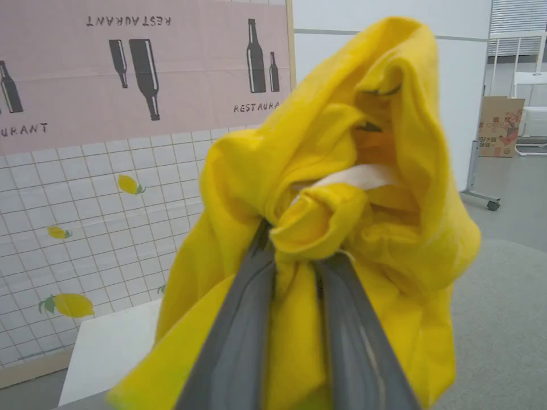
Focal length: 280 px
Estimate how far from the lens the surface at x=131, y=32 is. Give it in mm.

611

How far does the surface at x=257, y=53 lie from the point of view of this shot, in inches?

28.8

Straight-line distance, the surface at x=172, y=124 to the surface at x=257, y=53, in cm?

29.1

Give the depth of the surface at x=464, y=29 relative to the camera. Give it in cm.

122.4

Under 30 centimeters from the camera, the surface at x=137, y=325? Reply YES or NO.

NO

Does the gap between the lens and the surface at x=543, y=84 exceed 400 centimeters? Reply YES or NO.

NO

